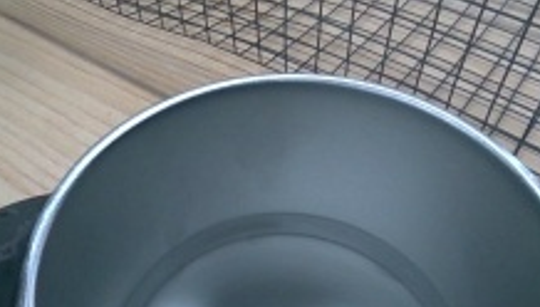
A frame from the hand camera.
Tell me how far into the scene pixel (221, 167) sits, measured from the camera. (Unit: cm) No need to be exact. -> about 10 cm
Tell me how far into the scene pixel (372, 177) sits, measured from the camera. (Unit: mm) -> about 99 mm
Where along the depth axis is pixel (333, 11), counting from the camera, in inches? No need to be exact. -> about 11 in
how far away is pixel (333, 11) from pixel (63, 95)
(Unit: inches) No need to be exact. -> about 5 in
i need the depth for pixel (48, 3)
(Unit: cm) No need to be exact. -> about 28 cm
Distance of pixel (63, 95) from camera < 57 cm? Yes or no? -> yes
